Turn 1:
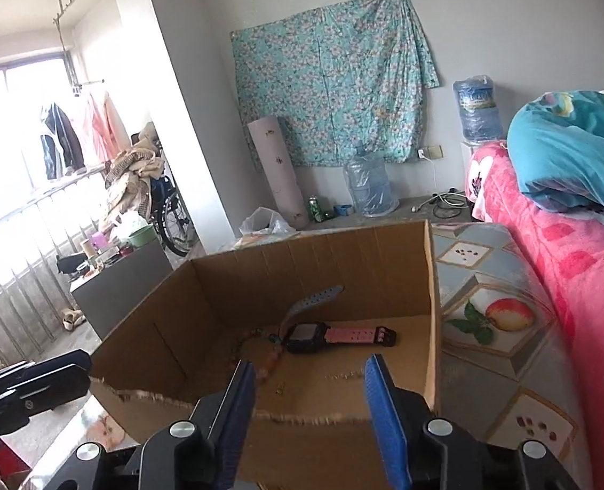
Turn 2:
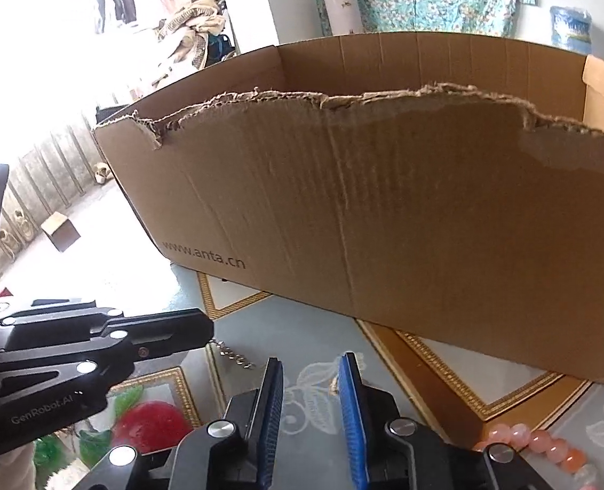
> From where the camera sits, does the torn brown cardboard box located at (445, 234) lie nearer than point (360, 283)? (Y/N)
Y.
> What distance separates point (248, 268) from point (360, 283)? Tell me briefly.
The estimated distance from point (360, 283) to point (248, 268) is 0.2 feet.
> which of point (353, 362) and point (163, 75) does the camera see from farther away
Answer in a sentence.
In terms of distance to the camera, between point (353, 362) and point (163, 75) the larger belongs to point (163, 75).
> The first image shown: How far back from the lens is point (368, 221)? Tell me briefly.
Measured from the camera, point (368, 221) is 6.7 feet away.
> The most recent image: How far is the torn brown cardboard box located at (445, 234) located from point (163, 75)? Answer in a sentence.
The distance of the torn brown cardboard box located at (445, 234) from point (163, 75) is about 6.7 feet.
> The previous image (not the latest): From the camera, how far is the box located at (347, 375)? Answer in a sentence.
From the lens, the box located at (347, 375) is about 1.0 feet away.
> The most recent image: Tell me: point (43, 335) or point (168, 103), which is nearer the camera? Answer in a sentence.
Of point (43, 335) and point (168, 103), the lower depth value goes to point (43, 335).
